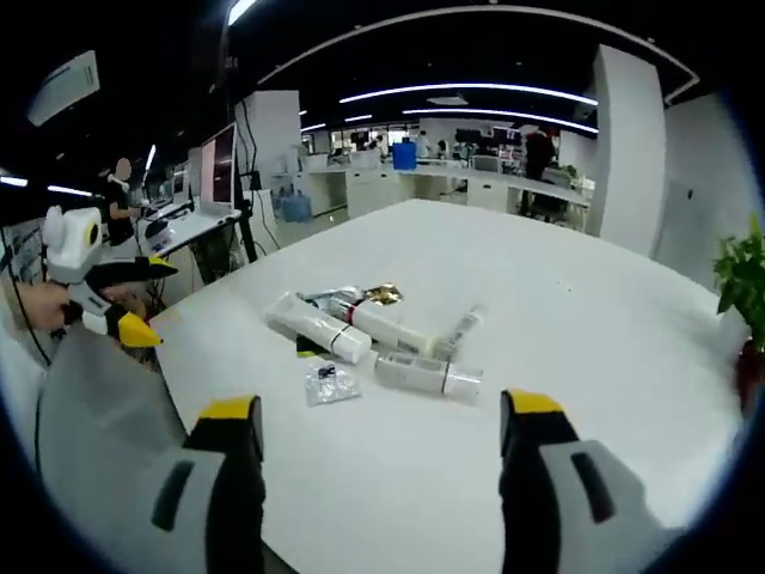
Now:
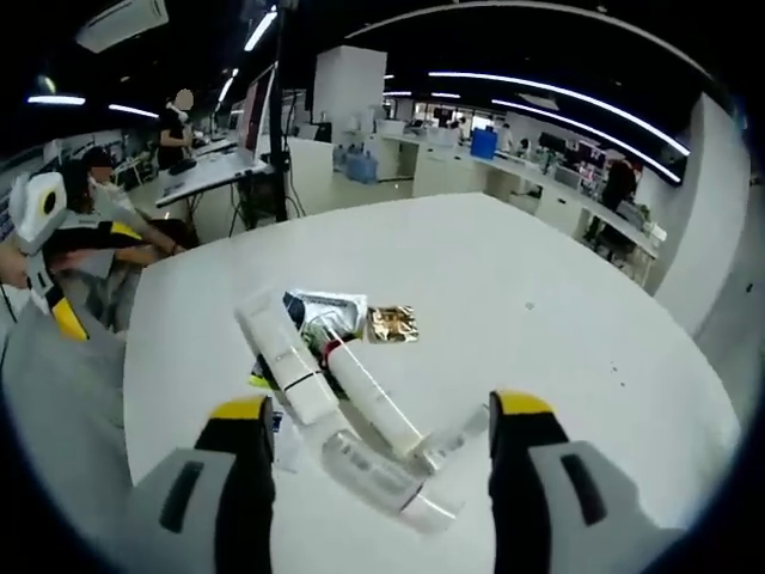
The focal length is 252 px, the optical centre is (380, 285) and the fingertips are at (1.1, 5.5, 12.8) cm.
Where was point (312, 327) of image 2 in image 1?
[329, 305]
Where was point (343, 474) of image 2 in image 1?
[394, 378]
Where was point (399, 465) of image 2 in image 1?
[428, 358]
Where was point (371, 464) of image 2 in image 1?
[411, 361]
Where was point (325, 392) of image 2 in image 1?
[360, 334]
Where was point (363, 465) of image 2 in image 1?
[407, 362]
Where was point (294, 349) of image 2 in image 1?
[323, 321]
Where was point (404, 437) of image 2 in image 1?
[423, 341]
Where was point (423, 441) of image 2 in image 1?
[436, 339]
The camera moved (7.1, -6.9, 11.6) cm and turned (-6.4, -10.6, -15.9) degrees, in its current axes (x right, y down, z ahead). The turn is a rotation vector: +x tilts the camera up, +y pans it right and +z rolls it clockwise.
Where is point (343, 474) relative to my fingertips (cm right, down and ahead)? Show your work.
Same point in image 1: (394, 378)
Lens distortion: too large to triangulate
Depth: about 14.9 cm
Right of the camera: about -2.8 cm
Down from the camera: about 14.3 cm
Offset = (right, down, depth) - fingertips = (-2.8, 14.3, 14.9) - (1.1, 5.5, 12.8) = (-3.9, 8.8, 2.1) cm
If I closed now, would that point be between the fingertips? no
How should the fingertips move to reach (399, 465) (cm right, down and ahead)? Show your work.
Same point in image 1: (428, 358)
Lens distortion: too large to triangulate
Depth: about 16.7 cm
Right of the camera: about 1.6 cm
Down from the camera: about 14.8 cm
Offset = (right, down, depth) - fingertips = (1.6, 14.8, 16.7) - (1.1, 5.5, 12.8) = (0.5, 9.3, 3.9) cm
If I closed now, would that point be between the fingertips? no
